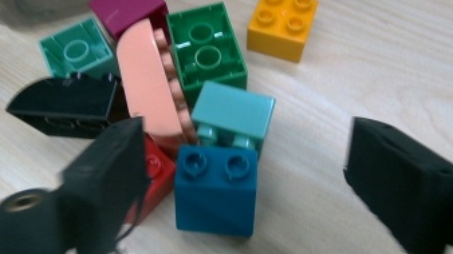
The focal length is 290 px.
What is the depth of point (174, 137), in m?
0.119
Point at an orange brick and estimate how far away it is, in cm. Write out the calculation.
Location: (282, 20)
Opposite edges: (252, 14), (310, 31)
Span in the image = √((310 - 252)² + (31 - 14)²) = 60 px
Actual span ≈ 3.2 cm
Distance from the camera = focal length × actual span / span in the image = 290 × 3.2 / 60 = 15.5 cm
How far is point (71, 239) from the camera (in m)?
0.063
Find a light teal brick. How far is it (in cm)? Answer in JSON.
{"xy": [237, 111], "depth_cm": 12.1}
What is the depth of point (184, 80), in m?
0.141
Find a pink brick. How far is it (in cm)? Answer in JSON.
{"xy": [149, 86], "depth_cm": 12.8}
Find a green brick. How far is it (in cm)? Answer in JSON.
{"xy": [207, 48], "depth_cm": 14.6}
